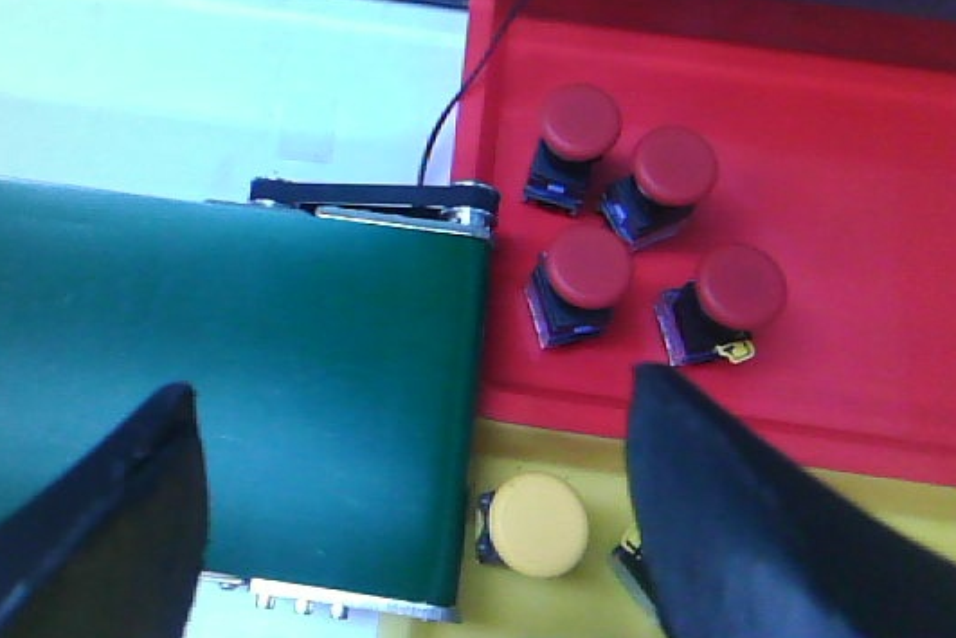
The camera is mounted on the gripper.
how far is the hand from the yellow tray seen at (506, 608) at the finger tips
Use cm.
Roughly 31.5cm.

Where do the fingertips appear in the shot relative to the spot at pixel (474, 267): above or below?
The fingertips appear below the spot at pixel (474, 267) in the shot.

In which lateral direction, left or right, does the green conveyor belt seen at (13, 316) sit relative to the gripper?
Left, I think.

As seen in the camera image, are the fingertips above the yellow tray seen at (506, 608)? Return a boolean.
True.

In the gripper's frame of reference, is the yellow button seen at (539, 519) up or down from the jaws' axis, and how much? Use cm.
You'd move 15.9cm down.

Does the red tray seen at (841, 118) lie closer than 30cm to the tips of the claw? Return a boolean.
false

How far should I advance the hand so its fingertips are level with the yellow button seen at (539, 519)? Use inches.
Roughly 6.9in ahead of the tips.

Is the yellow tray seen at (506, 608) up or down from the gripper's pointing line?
The gripper should go down.

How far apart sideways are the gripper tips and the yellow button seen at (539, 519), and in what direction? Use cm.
4.6cm right or so.

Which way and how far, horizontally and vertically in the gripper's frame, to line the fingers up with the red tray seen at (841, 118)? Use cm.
It's 23.3cm right and 5.8cm down in the gripper's frame.

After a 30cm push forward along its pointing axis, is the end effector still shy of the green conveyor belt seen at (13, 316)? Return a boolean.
false

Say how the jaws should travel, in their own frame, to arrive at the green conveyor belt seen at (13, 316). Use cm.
Move 16.7cm left, 10.3cm down and 23.0cm forward.

